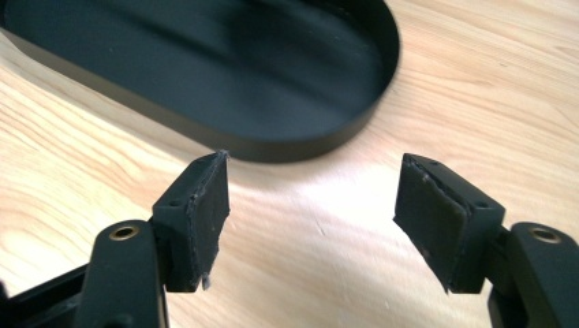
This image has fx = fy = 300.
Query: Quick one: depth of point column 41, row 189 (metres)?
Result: 0.163 m
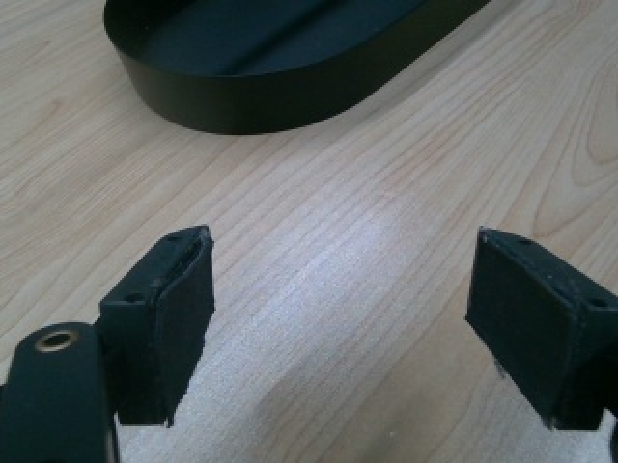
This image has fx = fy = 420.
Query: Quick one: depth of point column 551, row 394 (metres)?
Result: 0.073 m
